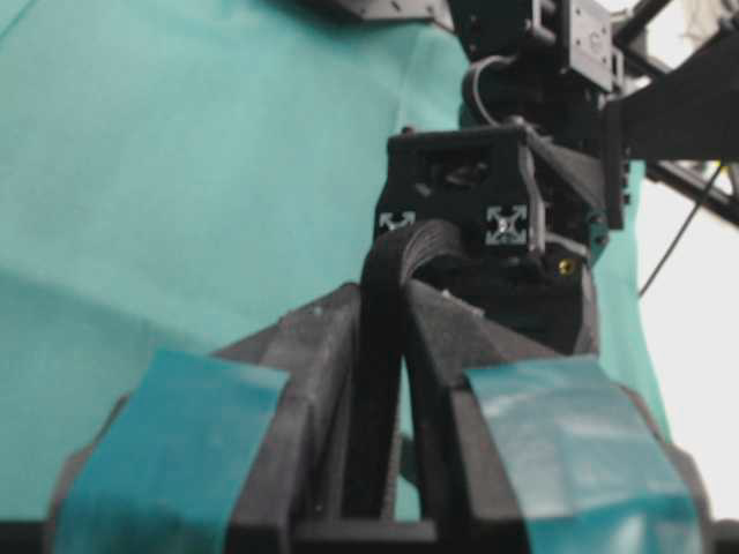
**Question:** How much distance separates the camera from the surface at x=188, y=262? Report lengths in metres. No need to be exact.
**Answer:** 0.43 m

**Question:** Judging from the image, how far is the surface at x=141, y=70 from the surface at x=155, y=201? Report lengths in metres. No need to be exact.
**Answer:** 0.11 m

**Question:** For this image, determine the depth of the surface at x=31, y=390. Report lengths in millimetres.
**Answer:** 342 mm

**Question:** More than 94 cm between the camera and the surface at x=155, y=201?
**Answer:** no

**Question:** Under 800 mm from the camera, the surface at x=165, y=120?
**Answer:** yes

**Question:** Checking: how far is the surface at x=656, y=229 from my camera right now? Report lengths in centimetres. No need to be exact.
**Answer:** 79 cm

